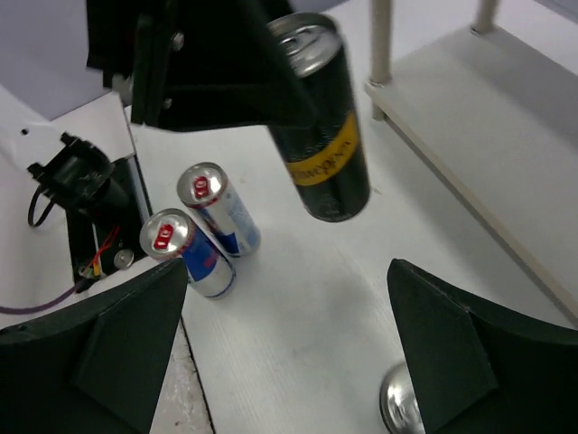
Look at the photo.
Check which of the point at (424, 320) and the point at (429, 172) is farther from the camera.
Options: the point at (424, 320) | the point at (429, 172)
the point at (429, 172)

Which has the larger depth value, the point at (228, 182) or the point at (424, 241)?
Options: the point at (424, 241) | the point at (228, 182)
the point at (424, 241)

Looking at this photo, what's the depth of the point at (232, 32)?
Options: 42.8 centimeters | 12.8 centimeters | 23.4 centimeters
12.8 centimeters

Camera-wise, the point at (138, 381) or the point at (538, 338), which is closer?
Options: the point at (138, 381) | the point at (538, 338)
the point at (538, 338)

